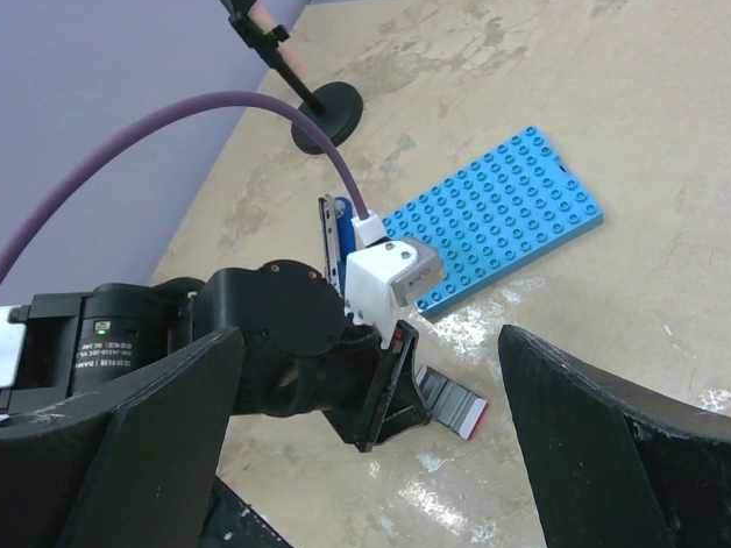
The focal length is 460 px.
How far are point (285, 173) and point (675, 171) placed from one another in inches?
18.67

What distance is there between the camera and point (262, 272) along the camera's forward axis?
233 millimetres

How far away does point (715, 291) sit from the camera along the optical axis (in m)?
0.348

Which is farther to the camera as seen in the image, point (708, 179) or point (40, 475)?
point (708, 179)

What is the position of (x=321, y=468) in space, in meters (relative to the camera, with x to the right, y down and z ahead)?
(-0.044, 0.197, 0.460)

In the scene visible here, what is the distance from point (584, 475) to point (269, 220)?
0.594 meters

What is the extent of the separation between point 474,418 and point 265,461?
9.49 inches

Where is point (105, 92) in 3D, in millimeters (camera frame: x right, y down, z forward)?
(-366, -255, 647)

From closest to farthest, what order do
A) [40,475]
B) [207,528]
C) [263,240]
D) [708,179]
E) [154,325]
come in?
1. [40,475]
2. [154,325]
3. [708,179]
4. [207,528]
5. [263,240]

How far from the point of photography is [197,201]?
0.751 metres

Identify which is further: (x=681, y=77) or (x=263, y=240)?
(x=263, y=240)

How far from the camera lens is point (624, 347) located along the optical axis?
0.366 metres

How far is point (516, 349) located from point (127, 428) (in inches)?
3.89

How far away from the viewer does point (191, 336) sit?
25.2 cm

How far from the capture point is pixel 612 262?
0.395 m

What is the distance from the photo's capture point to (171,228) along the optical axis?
2.537ft

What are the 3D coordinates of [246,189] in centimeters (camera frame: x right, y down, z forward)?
(-18.0, -12.8, 69.8)

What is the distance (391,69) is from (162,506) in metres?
0.639

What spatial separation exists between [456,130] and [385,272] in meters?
0.307

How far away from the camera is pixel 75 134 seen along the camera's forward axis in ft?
2.074

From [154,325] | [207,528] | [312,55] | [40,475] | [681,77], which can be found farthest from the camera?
[312,55]

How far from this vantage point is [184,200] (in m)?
0.778

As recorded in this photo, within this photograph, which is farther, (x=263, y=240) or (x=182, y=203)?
(x=182, y=203)
